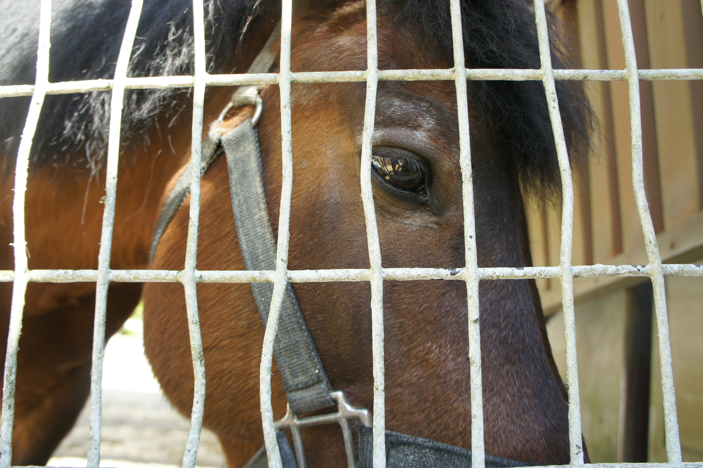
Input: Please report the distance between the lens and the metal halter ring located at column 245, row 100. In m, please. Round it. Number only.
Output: 0.45
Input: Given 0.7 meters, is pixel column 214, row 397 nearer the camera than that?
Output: yes
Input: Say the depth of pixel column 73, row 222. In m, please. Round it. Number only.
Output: 0.51
